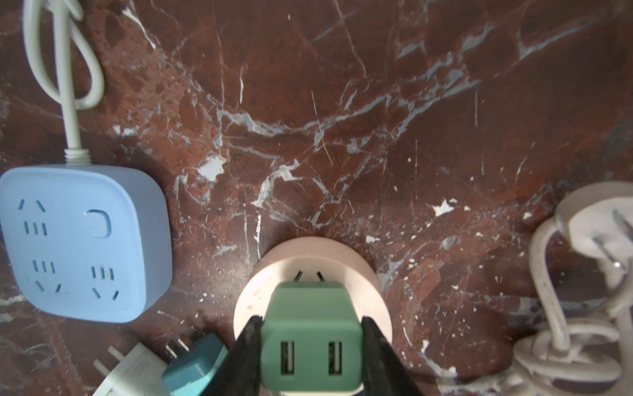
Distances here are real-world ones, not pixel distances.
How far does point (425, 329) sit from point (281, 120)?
17.4 cm

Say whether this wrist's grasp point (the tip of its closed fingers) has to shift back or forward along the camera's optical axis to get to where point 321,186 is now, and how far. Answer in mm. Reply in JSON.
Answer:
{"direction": "forward", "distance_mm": 56}

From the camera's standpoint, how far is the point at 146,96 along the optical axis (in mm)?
149

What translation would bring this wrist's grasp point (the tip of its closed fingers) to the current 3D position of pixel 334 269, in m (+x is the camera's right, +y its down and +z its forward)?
(0.016, -0.013, 0.035)

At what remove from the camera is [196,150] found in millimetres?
154

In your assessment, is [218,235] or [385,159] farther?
[218,235]

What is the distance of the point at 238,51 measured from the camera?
138 millimetres

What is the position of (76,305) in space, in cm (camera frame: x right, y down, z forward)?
(-15.8, 6.7, 15.2)

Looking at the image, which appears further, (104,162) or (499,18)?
(104,162)

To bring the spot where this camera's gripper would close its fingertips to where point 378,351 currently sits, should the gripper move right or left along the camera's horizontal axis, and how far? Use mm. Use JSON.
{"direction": "right", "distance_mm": 24}

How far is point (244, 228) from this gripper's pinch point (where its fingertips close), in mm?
87

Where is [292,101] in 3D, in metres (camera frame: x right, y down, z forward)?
(-0.010, -0.058, 0.141)

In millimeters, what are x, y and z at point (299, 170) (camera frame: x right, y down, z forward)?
(-6, -18, 150)

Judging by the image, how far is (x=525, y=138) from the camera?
133 mm

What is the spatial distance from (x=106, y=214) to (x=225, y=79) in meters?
0.107

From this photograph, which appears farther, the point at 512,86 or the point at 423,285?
the point at 423,285

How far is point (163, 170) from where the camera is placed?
15.9 centimetres

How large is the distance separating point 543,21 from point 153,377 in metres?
0.341

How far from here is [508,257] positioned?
149 millimetres

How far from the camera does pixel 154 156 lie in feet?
0.516

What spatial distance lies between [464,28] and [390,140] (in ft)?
0.222

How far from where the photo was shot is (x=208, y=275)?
17.3 centimetres

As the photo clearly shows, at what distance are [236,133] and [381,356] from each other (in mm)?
137

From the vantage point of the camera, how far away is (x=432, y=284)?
15.8 cm
